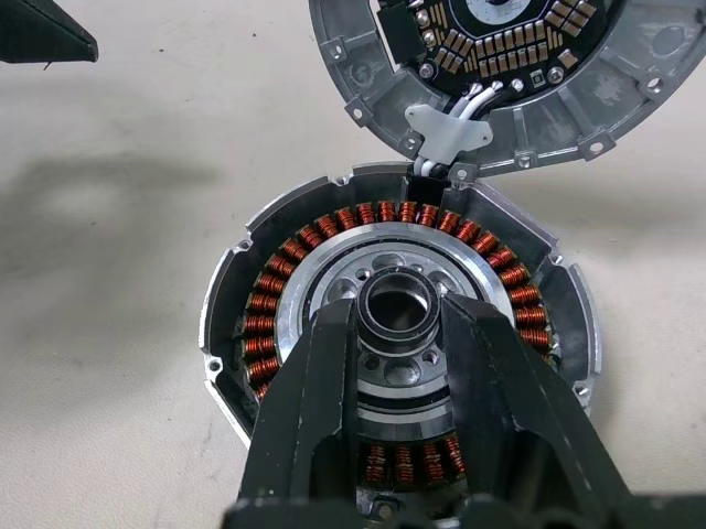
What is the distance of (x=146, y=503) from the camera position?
10.9 centimetres

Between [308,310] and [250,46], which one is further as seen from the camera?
[250,46]

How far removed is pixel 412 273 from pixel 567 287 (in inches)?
1.54

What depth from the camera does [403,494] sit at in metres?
0.09

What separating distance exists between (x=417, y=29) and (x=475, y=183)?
4.2cm

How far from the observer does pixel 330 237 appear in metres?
0.12

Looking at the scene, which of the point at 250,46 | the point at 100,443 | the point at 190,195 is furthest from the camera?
the point at 250,46

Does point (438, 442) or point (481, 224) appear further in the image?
point (481, 224)

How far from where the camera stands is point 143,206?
15.5 cm

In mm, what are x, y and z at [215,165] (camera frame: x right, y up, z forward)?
(-50, 37, 163)

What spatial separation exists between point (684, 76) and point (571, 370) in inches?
2.70

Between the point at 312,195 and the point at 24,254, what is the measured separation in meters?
0.11

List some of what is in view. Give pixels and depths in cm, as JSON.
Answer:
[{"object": "motor housing", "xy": [237, 331], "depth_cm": 10.8}, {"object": "lid", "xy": [520, 110], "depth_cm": 10.7}]

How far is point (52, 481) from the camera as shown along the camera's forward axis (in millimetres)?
113

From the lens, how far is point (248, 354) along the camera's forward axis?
0.337 ft

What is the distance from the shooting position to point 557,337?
0.11 metres

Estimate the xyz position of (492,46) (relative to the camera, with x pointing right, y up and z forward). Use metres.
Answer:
(0.035, 0.052, 0.104)

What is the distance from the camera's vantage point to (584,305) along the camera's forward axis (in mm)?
103
